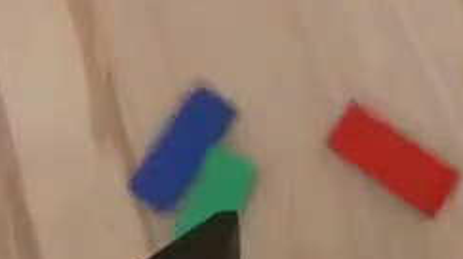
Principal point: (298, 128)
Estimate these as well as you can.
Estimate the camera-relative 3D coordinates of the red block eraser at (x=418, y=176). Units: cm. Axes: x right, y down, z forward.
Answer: [4.4, 1.7, 22.5]
